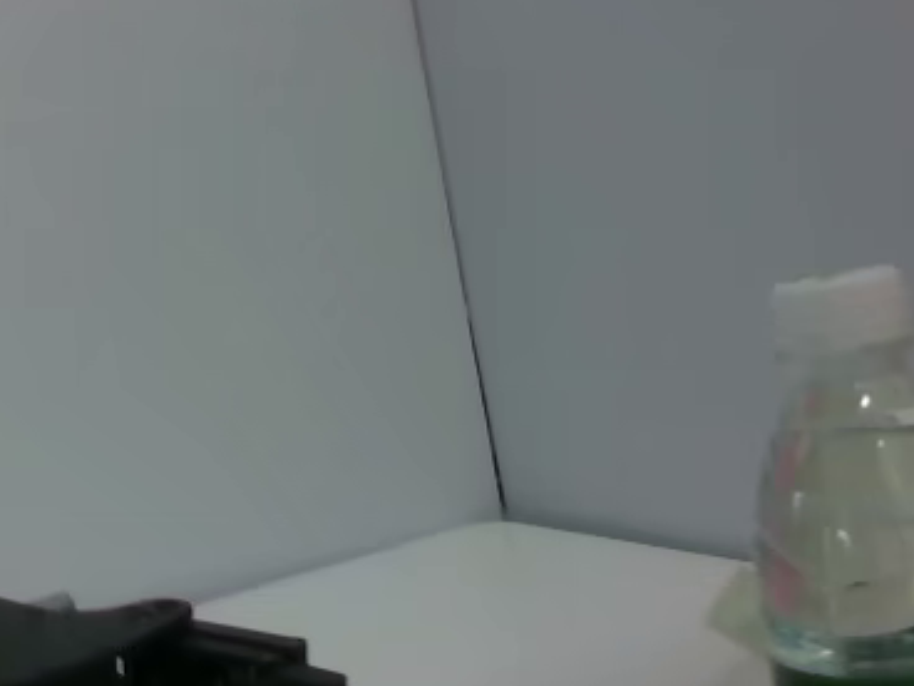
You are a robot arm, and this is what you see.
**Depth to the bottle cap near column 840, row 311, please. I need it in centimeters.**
The camera sees the bottle cap near column 840, row 311 at a depth of 37.4 cm.

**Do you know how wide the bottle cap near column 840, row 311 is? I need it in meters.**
To fit around the bottle cap near column 840, row 311, the fingers should spread 0.019 m.

